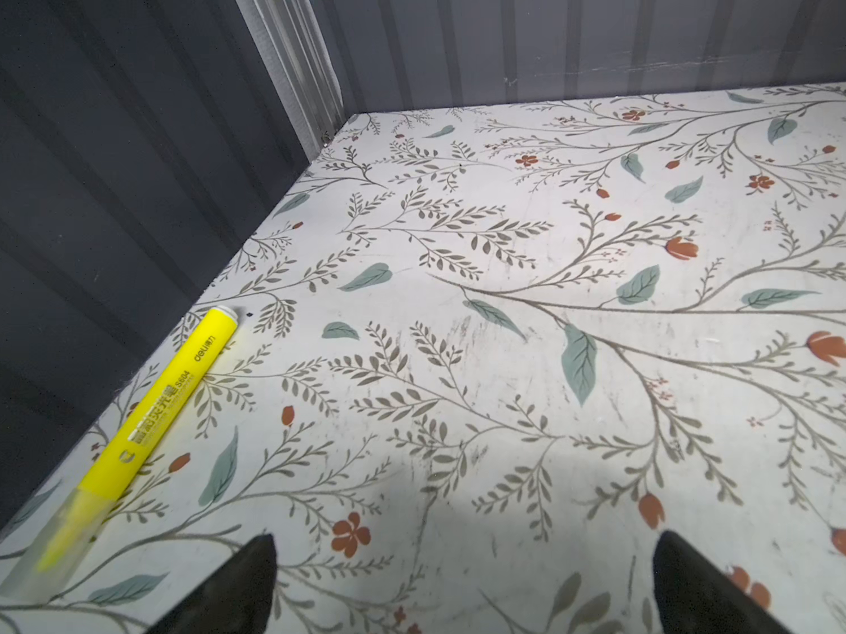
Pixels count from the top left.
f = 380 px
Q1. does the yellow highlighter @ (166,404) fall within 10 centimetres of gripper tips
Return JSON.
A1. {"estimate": false}

